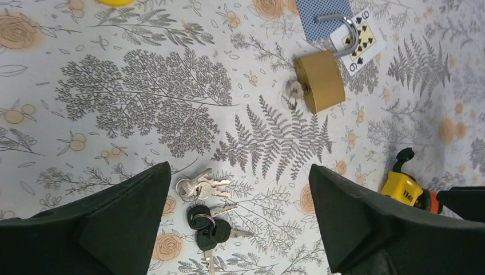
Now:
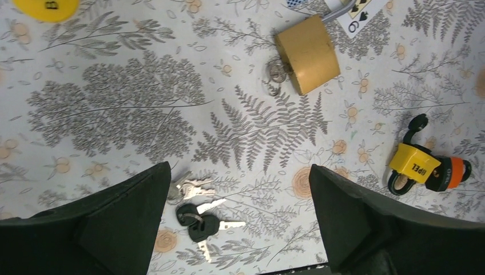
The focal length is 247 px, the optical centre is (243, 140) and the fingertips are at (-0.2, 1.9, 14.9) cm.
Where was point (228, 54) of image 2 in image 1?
[256, 67]
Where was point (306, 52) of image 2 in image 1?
[321, 77]
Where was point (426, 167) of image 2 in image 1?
[413, 194]
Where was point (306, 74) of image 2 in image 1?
[321, 95]
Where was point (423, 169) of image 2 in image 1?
[411, 195]
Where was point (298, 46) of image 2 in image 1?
[316, 70]
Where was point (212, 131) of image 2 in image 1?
[234, 133]
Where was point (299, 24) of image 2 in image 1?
[315, 55]
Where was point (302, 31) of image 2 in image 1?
[318, 60]
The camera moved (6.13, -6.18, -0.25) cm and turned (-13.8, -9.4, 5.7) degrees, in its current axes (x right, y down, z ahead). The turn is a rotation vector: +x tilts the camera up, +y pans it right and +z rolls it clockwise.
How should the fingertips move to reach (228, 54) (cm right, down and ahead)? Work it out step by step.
In image 1: (256, 67)
Lens distortion: small
With the camera's turn undone = (256, 67) rotated by (13.8, 9.4, -5.7) degrees = (290, -10)
Disparity in y = -10 - 54 = -64 px
Pixels from centre = -10 - 140 = -150 px
Depth = (focal length × move down - pixels from centre × move ahead) / disparity = (247 × (-6.18) - (-150) × (-0.25)) / (-64) = (-1526.46 - 37.5) / (-64) = -1563.96 / (-64) = 24.4 cm
Right of the camera = (x - centre x) × depth / focal length = (228 - 243) × 24.4 / 247 = -1.5 cm
Down from the camera = (y - centre y) × depth / focal length = (54 - 140) × 24.4 / 247 = -8.5 cm
From the fingertips = (right, down, depth) - fingertips = (-1.5, -8.5, 24.4) - (-0.2, 1.9, 14.9) = (-1.3, -10.4, 9.5) cm
Between the fingers? no
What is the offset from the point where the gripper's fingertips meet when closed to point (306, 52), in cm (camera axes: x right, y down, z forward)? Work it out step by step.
In image 1: (321, 77)
Lens distortion: small
With the camera's turn undone = (321, 77) rotated by (13.8, 9.4, -5.7) degrees = (369, -11)
Disparity in x = 369 - 306 = 63 px
Pixels from centre = 369 - 243 = 126 px
Depth = (focal length × move right - pixels from centre × move ahead) / disparity = (247 × 6.13 - 126 × (-0.25)) / 63 = (1514.11 - (-31.5)) / 63 = 1545.61 / 63 = 24.5 cm
Right of the camera = (x - centre x) × depth / focal length = (306 - 243) × 24.5 / 247 = 6.2 cm
Down from the camera = (y - centre y) × depth / focal length = (52 - 140) × 24.5 / 247 = -8.7 cm
From the fingertips = (right, down, depth) - fingertips = (6.2, -8.7, 24.5) - (-0.2, 1.9, 14.9) = (6.4, -10.6, 9.6) cm
Between the fingers? no
